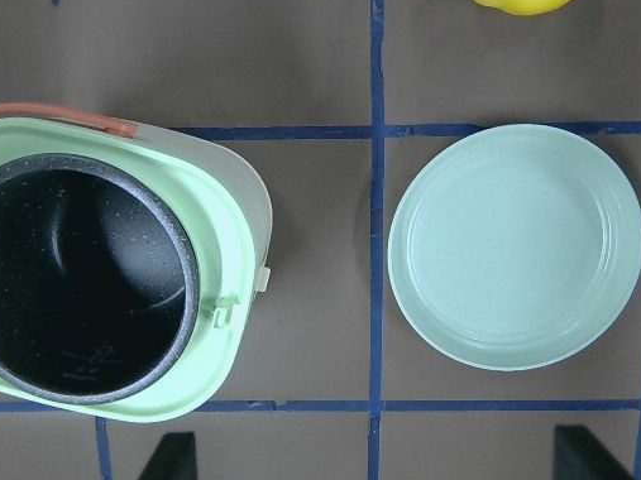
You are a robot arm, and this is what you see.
Question: Width of the mint-green plate please. Report lengths in inches.
Answer: Approx. 8.0 in.

